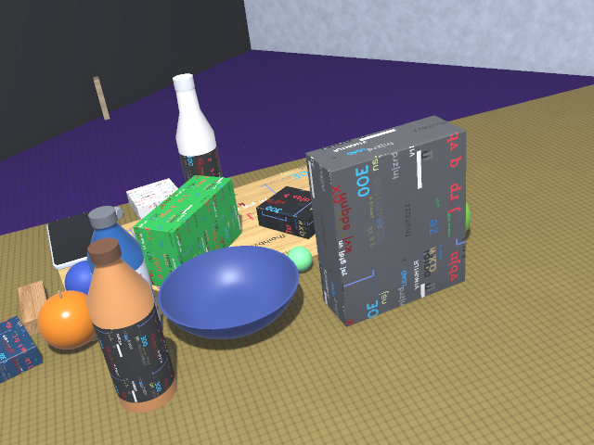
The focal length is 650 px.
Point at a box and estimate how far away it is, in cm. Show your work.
Position in the image: (188, 225)
Edge pixels: (170, 195), (203, 252)
Size in the image = sqrt((203 - 170)**2 + (252 - 195)**2) = 66 px
Actual size ~ 9.6 cm
Depth = focal length * actual size / size in the image = 650 * 9.6 / 66 = 94.5 cm
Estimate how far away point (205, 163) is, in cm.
101.7
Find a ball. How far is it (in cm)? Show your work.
Position in the image: (301, 258)
Edge pixels: (294, 248), (308, 267)
Size in the image = sqrt((308 - 294)**2 + (267 - 248)**2) = 24 px
Actual size ~ 3.3 cm
Depth = focal length * actual size / size in the image = 650 * 3.3 / 24 = 89.4 cm
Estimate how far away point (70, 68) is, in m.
3.820
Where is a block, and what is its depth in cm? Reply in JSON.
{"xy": [32, 304], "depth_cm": 87.4}
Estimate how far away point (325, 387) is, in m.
0.704
